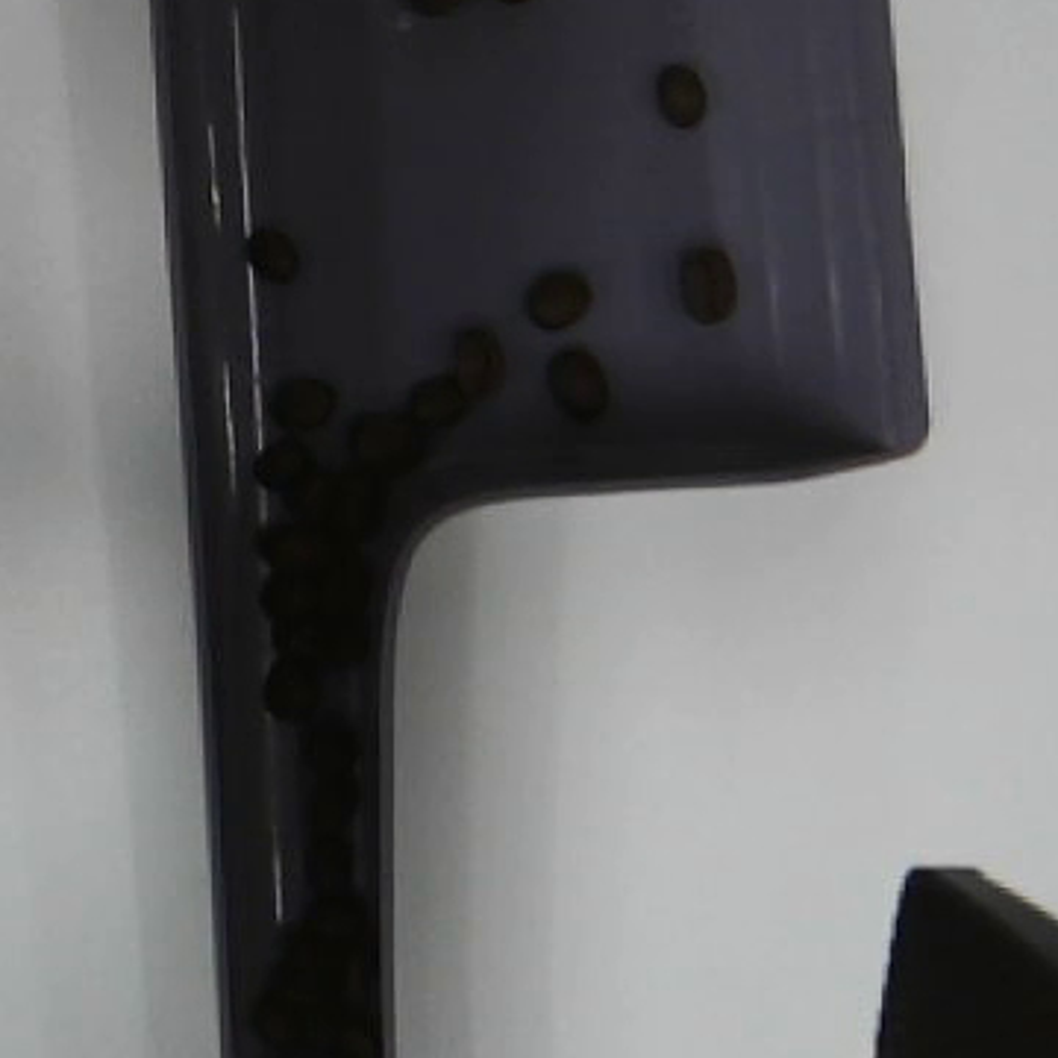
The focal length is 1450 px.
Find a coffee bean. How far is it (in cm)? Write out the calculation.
Position in the image: (574, 377)
Edge pixels: (567, 350), (590, 420)
Size in pixels = √((590 - 567)² + (420 - 350)²) = 74 px
True size ≈ 1.1 cm
Depth = focal length · true size / size in pixels = 1450 · 1.1 / 74 = 21.6 cm
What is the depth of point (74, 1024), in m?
0.256
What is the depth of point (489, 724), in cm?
24.6
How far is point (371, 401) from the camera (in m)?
0.222
